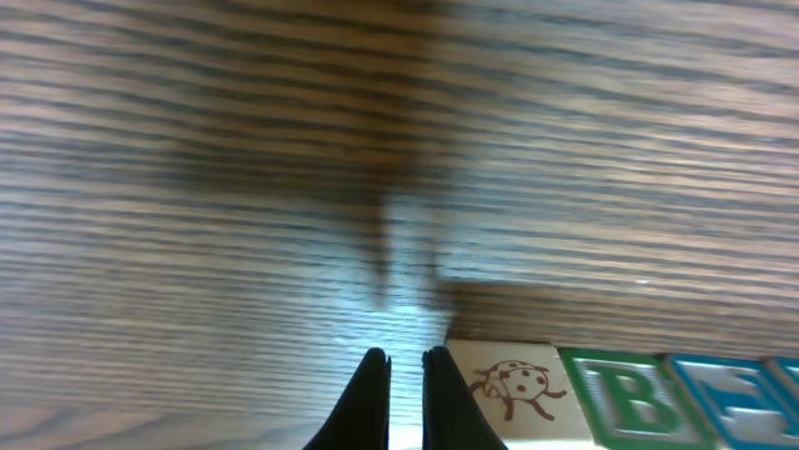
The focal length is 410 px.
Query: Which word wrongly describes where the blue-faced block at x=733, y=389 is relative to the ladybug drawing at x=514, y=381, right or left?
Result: Left
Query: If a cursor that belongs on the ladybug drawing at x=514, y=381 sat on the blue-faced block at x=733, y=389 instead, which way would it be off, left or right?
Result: Right
